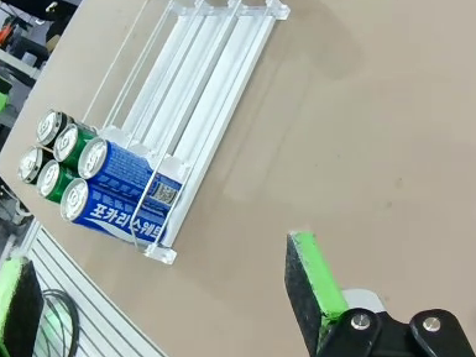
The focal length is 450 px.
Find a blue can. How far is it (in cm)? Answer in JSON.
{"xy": [88, 205], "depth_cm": 49.1}
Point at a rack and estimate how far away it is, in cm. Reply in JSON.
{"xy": [171, 90], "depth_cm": 69.4}
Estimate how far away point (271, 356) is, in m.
0.413
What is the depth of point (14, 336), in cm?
10.4
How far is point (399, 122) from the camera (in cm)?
42.8
